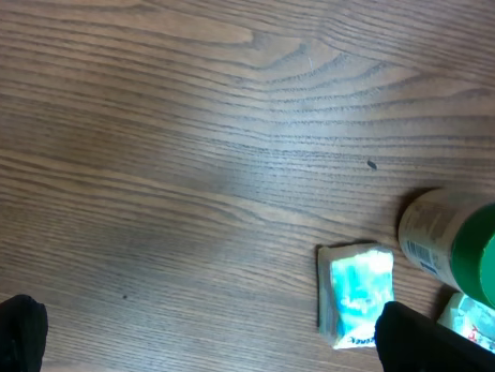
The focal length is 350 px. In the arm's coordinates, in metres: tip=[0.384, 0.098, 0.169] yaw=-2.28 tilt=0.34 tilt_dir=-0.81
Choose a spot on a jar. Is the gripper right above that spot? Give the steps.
Jar: at (473, 235)
Spot straight below the gripper: (200, 210)
Gap right in the image ≈ 0.158 m
Gap up in the image ≈ -0.001 m
Image right, in the arm's axes = (cos(yaw), sin(yaw)) = (cos(-2.28), sin(-2.28)) = (-0.651, -0.759)
Image up, in the arm's axes = (-sin(yaw), cos(yaw)) = (0.759, -0.651)
Move = gap right × image right + gap up × image up = 0.158 × (-0.651, -0.759) + (-0.001) × (0.759, -0.651) = (-0.104, -0.119) m
New position = tip + move = (0.384, 0.098) + (-0.104, -0.119) = (0.280, -0.021) m
Length of the move = √((-0.104)² + (-0.119)²) = 0.158 m
Lined up (within 0.02 m)? 0.158 ≥ 0.02, so no
